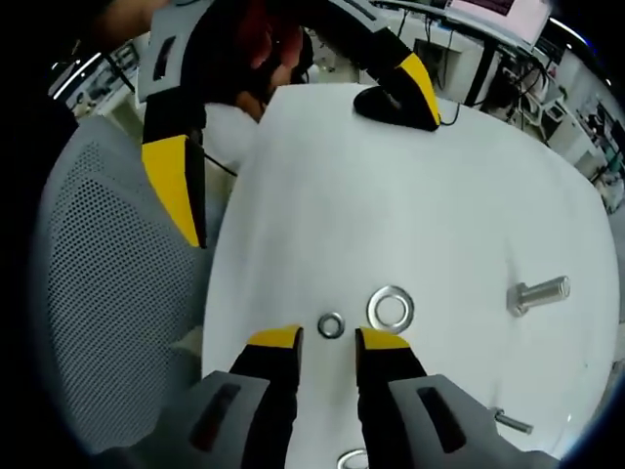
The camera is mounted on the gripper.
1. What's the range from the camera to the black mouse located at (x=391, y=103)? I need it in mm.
194 millimeters
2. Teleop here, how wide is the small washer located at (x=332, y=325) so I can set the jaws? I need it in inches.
0.7 inches
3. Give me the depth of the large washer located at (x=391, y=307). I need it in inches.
5.5 inches
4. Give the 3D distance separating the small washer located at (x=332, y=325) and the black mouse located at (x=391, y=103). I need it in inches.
9.4 inches
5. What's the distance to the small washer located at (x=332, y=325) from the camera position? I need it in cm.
13.7 centimeters
